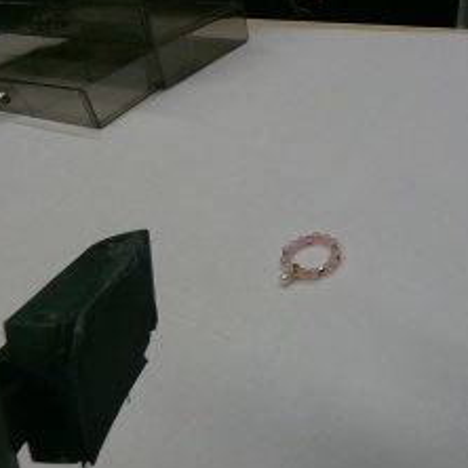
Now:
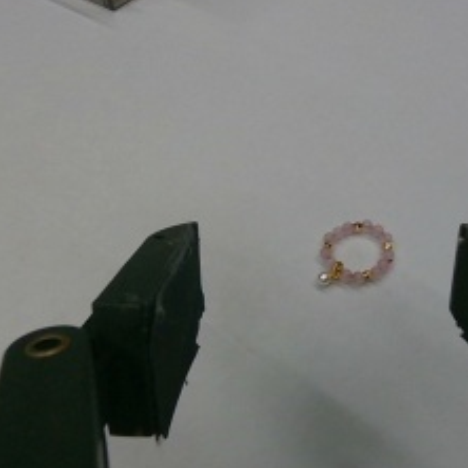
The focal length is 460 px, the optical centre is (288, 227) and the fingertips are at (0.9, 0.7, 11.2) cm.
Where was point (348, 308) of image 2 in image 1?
[308, 300]
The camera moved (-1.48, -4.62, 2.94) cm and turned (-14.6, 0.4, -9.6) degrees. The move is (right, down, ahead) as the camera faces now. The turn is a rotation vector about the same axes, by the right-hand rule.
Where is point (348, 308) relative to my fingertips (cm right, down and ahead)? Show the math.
In image 1: (308, 300)
Lens distortion: small
With the camera's turn undone = (308, 300) rotated by (14.6, -0.4, 9.6) degrees = (302, 185)
Shift in y = 185 - 308 = -123 px
Pixels from centre = 185 - 227 = -42 px
Depth = (focal length × move down - pixels from centre × move ahead) / shift = (460 × (-4.62) - (-42) × 2.94) / (-123) = (-2125.2 - (-123.48)) / (-123) = -2001.72 / (-123) = 16.3 cm
Right of the camera = (x - centre x) × depth / focal length = (348 - 288) × 16.3 / 460 = 2.1 cm
Down from the camera = (y - centre y) × depth / focal length = (308 - 227) × 16.3 / 460 = 2.9 cm
Offset = (right, down, depth) - fingertips = (2.1, 2.9, 16.3) - (0.9, 0.7, 11.2) = (1.2, 2.2, 5.1) cm
Between the fingers? no
